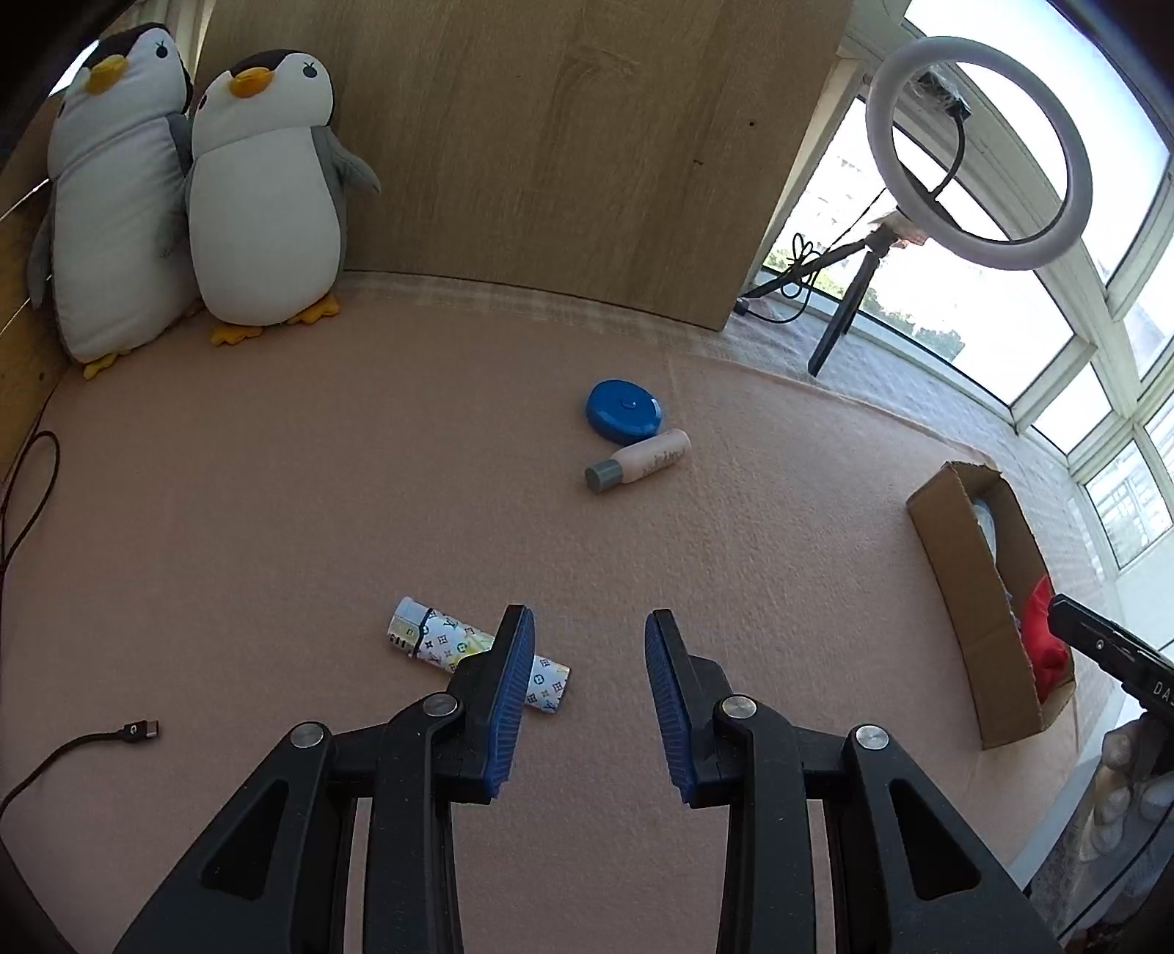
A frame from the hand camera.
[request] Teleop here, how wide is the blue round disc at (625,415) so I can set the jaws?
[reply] 4.9 centimeters
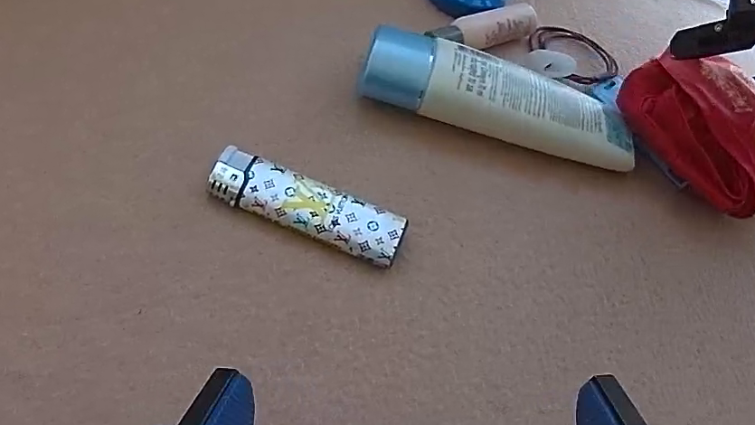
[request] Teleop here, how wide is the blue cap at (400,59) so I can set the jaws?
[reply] 3.0 centimeters
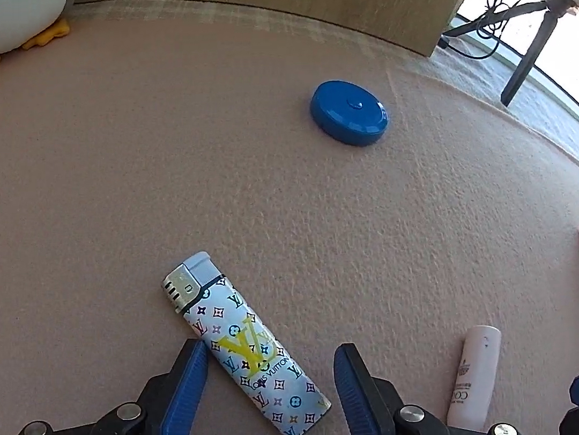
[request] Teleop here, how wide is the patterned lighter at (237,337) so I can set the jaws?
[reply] 2.2 centimeters
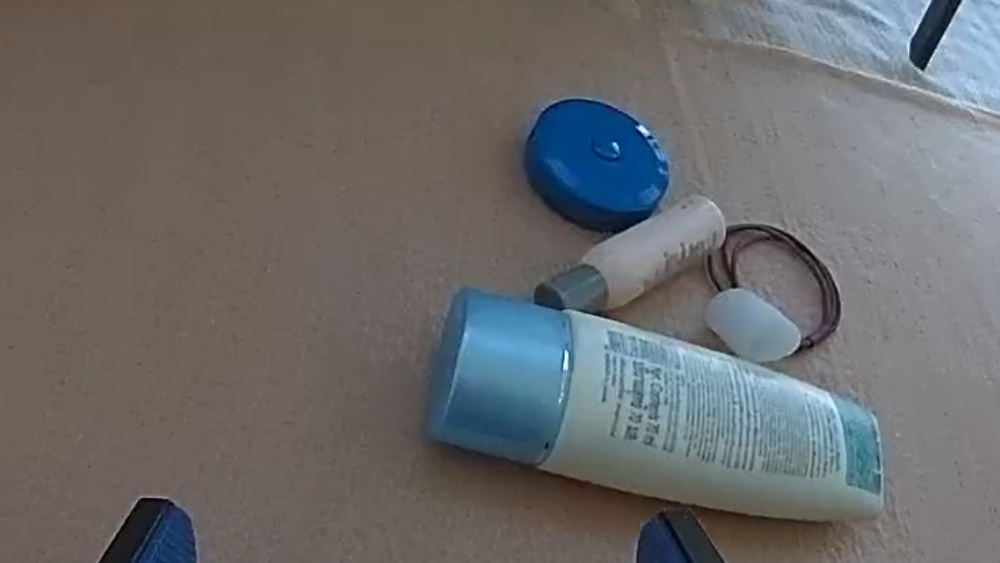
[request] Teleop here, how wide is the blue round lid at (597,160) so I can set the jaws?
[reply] 5.0 centimeters
